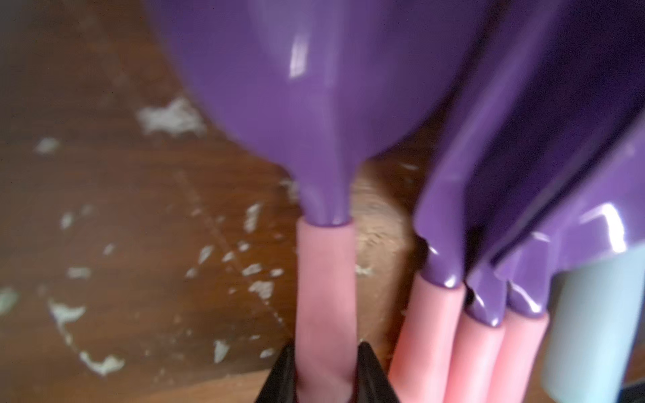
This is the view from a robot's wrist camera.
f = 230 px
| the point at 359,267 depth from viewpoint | 8.8cm |
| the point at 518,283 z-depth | 9.0cm |
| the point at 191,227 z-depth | 6.9cm |
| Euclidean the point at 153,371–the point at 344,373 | 7.2cm |
